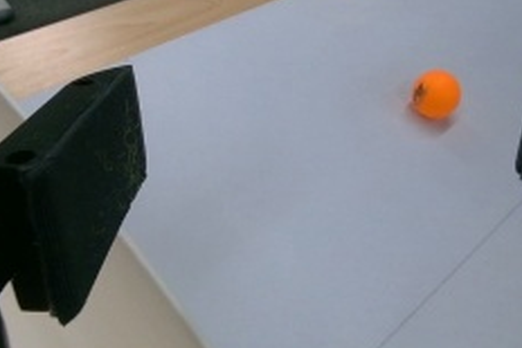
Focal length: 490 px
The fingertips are two hundred nine millimetres off the tabletop.
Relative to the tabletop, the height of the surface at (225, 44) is zero millimetres.
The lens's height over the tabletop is two hundred eighty-six millimetres.
